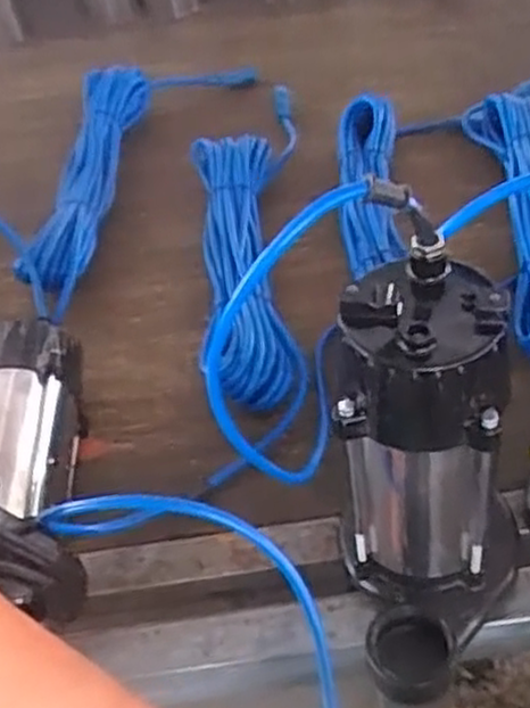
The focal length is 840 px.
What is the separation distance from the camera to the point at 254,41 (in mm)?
1151

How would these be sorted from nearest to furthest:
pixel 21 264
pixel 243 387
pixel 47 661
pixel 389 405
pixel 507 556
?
pixel 47 661 → pixel 389 405 → pixel 507 556 → pixel 243 387 → pixel 21 264

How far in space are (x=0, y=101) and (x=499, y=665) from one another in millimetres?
1050

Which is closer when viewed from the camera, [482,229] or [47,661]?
[47,661]

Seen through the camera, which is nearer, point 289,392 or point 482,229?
point 289,392

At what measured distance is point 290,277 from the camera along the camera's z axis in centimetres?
84.8

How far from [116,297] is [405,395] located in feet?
1.501

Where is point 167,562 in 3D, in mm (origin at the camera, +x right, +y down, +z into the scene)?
(-70, 151, 611)

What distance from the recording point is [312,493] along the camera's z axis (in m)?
0.641

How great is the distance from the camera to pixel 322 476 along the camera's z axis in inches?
25.16

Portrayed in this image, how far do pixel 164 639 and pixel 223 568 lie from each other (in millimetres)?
64

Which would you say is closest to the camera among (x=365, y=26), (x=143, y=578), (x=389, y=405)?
(x=389, y=405)

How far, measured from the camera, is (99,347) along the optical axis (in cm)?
77.2

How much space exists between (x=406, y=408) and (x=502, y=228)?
431mm

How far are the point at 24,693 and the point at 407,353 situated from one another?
0.755 ft

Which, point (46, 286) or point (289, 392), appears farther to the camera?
point (46, 286)

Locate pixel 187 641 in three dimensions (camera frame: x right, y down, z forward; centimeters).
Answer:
(-5.2, 19.3, 56.4)

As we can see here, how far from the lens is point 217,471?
2.118 feet

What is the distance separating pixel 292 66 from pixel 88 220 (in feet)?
1.427

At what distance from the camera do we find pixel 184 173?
0.947 m

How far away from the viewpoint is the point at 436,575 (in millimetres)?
523

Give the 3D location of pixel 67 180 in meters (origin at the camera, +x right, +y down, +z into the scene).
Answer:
(-0.196, -0.173, 0.862)

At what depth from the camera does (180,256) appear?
0.847 metres
